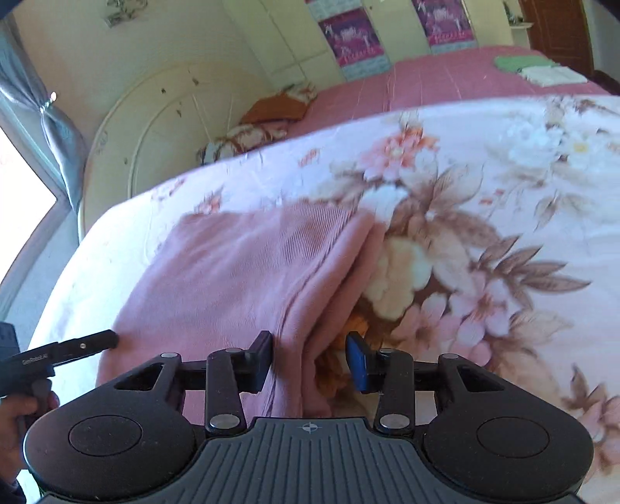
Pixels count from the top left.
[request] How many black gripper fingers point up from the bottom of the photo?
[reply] Two
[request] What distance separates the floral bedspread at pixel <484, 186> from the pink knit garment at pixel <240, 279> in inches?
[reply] 7.8 in
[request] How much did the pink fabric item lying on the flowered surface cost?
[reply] The photo can't show what the pink fabric item cost.
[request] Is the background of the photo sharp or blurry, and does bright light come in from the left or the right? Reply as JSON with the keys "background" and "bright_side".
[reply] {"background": "blurry", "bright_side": "left"}
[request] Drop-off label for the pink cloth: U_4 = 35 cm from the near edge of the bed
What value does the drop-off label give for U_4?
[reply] The label gives U_4 as 35 cm from the near edge of the bed.
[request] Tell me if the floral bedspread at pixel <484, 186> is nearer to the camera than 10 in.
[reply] Yes
